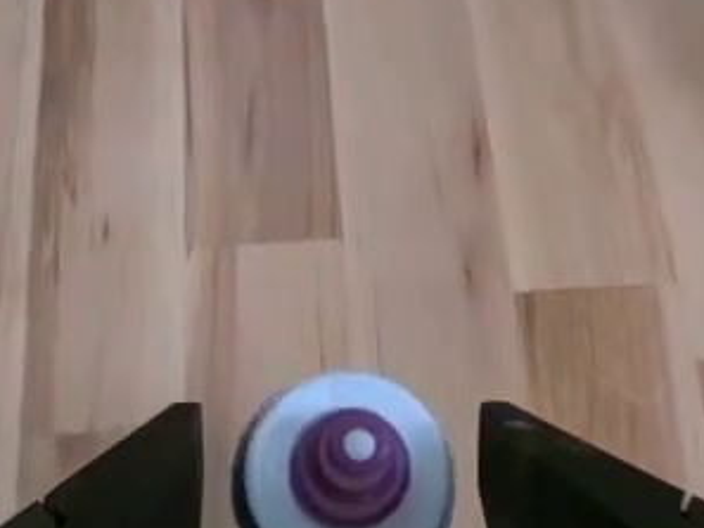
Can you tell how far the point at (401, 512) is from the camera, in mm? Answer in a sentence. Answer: The distance from the camera to the point at (401, 512) is 96 mm.
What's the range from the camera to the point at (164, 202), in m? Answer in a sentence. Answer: The point at (164, 202) appears at a camera distance of 0.21 m.
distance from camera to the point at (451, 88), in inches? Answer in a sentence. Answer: The point at (451, 88) has a depth from the camera of 9 in.
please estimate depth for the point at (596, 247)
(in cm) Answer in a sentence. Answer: The point at (596, 247) sits 22 cm from the camera.
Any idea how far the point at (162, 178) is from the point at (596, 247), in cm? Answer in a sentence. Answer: The distance separating the point at (162, 178) and the point at (596, 247) is roughly 12 cm.
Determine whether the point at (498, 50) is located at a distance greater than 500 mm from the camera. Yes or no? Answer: no
